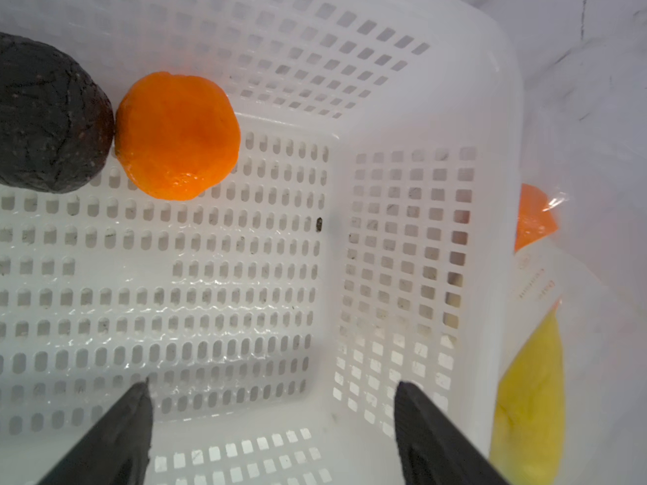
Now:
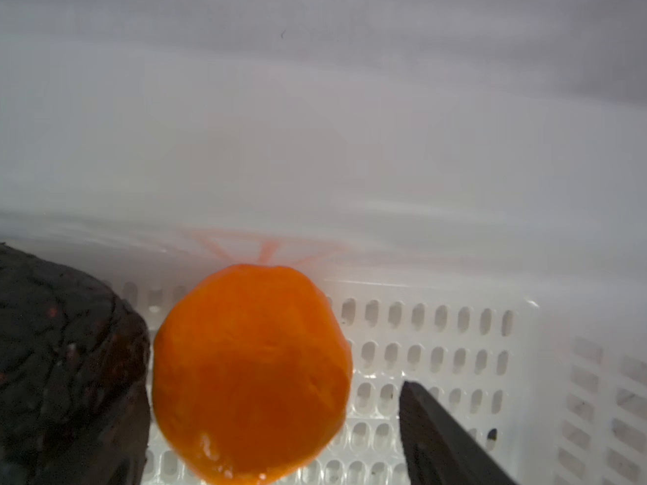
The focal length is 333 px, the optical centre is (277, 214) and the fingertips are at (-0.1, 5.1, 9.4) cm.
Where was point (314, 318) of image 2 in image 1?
[217, 96]
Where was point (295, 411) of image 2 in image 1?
[212, 137]
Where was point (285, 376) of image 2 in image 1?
[206, 115]
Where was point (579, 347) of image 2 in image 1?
[360, 158]
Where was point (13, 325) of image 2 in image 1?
[42, 57]
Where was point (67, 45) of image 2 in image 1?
out of view
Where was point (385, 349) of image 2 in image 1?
[258, 164]
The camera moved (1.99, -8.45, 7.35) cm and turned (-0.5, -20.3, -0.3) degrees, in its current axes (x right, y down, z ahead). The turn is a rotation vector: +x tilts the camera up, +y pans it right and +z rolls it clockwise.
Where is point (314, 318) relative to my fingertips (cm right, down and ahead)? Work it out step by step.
Match in image 1: (217, 96)
Lens distortion: small, but non-square pixels can throw off triangulation
Depth by eye ≈ 9.5 cm
Right of the camera ≈ 1.1 cm
Down from the camera ≈ 2.8 cm
From the fingertips = (right, down, depth) - fingertips = (1.1, 2.8, 9.5) - (-0.1, 5.1, 9.4) = (1.2, -2.3, 0.1) cm
Is that point where the fingertips would close? no
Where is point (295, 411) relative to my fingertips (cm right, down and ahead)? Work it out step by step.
Match in image 1: (212, 137)
Lens distortion: small
Without the rotation = (212, 137) rotated by (0.5, 20.3, 0.3) degrees = (332, 134)
Shift in y = 134 - 411 = -277 px
Pixels from centre = 134 - 214 = -80 px
Depth = (focal length · move down - pixels from centre · move ahead) / shift = (333 · (-8.45) - (-80) · 7.35) / (-277) = (-2813.85 - (-588)) / (-277) = -2225.85 / (-277) = 8.0 cm
Right of the camera ≈ 0.4 cm
Down from the camera ≈ 4.4 cm
From the fingertips = (right, down, depth) - fingertips = (0.4, 4.4, 8.0) - (-0.1, 5.1, 9.4) = (0.5, -0.7, -1.4) cm
Is that point where the fingertips would close? maybe
